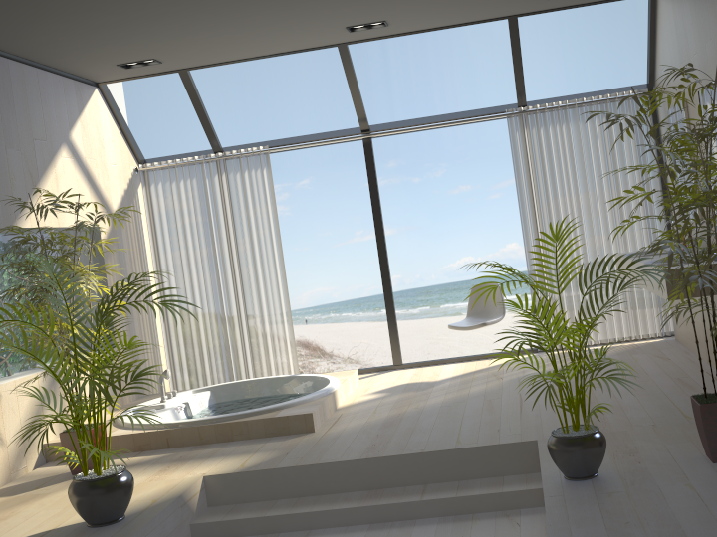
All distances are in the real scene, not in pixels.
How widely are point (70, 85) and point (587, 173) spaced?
4213mm

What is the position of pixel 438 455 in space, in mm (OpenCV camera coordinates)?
(428, 998, 4704)

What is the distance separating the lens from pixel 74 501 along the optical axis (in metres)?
4.22

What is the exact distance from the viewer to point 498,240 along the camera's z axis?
17703 millimetres

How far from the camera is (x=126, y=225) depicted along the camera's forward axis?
25.0ft

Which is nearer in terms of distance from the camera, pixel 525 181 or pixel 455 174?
pixel 525 181

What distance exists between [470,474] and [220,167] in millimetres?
4117

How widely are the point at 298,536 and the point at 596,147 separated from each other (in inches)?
169

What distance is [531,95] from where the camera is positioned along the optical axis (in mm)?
17356

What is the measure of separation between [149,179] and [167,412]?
2.33 m

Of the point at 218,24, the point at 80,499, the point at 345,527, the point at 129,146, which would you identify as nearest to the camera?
the point at 80,499

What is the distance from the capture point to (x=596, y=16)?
16830mm

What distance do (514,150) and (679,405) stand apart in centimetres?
309

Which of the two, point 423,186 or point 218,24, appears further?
point 423,186

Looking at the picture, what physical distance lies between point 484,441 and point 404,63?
13995 mm

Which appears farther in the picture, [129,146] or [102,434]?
[129,146]

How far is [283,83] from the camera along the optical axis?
1771 cm

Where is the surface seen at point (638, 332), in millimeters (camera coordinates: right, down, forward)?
(2343, 538, 7257)

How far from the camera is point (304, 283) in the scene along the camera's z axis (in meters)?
17.8

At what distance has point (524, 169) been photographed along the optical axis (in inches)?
292

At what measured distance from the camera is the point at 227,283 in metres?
7.85

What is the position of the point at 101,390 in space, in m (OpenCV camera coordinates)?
(-1.13, 0.54, 3.98)

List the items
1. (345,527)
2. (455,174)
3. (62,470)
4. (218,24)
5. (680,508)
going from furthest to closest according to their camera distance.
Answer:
(455,174) > (218,24) > (62,470) > (345,527) > (680,508)
